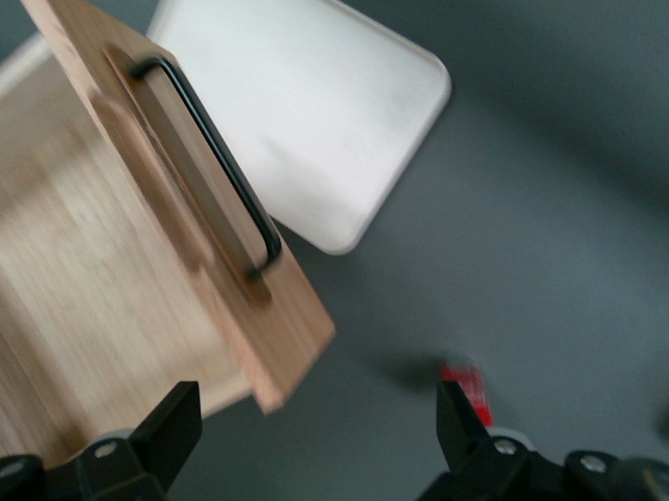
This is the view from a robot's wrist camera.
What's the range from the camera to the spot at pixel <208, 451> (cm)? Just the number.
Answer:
63.7
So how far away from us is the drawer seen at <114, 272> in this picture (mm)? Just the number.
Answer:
367
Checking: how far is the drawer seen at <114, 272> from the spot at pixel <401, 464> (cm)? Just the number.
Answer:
45.4
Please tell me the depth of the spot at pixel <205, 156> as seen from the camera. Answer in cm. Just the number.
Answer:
28.4
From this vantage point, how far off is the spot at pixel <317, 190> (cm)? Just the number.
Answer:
52.7
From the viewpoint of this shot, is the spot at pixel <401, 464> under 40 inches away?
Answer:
Yes.
